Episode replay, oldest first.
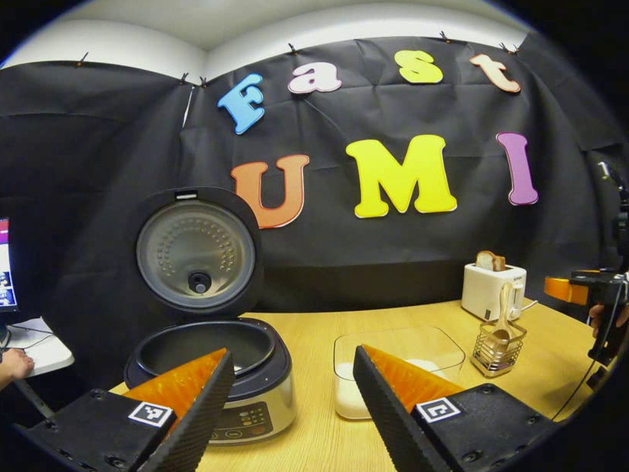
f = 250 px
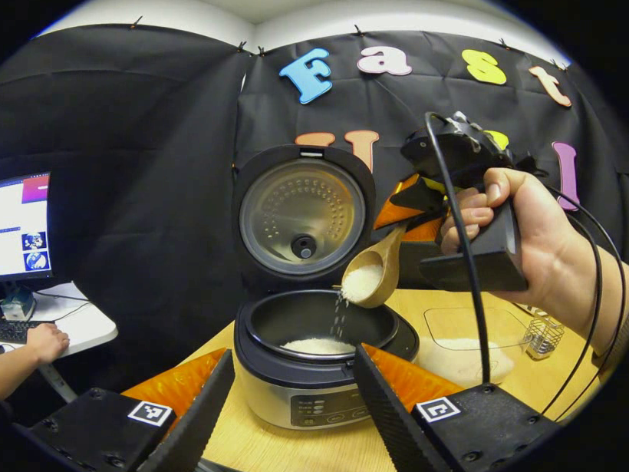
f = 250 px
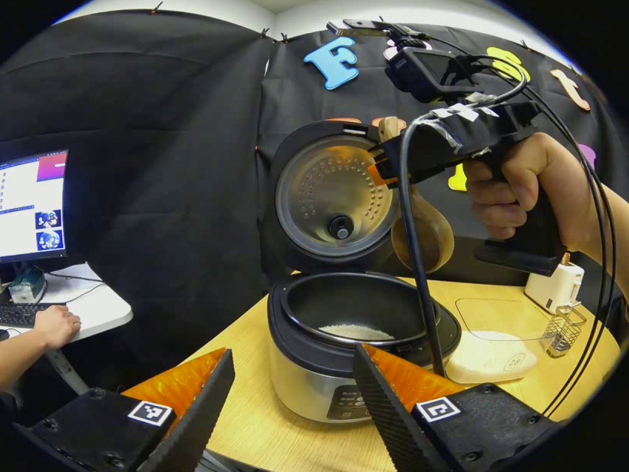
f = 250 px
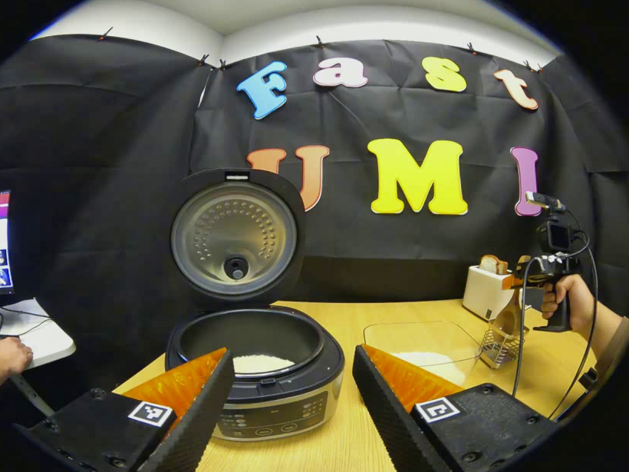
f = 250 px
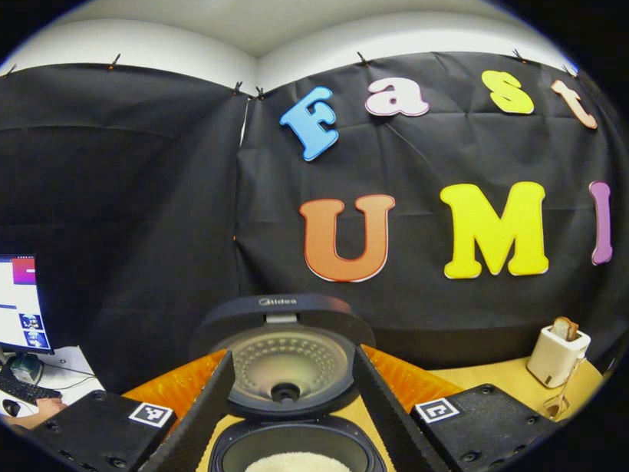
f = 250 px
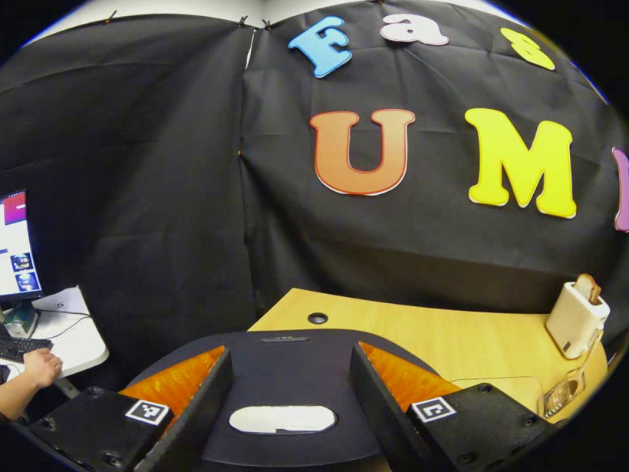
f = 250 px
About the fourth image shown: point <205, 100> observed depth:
85.5 cm
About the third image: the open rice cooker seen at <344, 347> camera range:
18.0 cm
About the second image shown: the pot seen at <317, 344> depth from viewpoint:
30.4 cm
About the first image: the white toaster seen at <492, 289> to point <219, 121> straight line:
115.4 cm
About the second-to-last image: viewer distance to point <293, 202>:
79.1 cm
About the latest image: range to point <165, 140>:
60.2 cm
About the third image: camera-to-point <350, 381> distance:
15.0 cm
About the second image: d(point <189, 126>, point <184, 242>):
50.2 cm
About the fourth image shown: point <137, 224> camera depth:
69.5 cm
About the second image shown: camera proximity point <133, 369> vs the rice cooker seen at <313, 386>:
the rice cooker seen at <313, 386>
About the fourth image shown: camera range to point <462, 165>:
63.9 cm
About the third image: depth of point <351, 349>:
17.8 cm
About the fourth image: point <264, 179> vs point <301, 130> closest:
point <264, 179>
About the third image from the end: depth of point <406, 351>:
40.7 cm
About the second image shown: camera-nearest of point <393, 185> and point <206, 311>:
point <393, 185>
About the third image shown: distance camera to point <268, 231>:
31.6 cm
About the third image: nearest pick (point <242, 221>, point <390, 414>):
point <390, 414>
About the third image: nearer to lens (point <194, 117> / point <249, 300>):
point <194, 117>
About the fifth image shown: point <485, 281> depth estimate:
51.1 cm
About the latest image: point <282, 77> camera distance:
65.7 cm
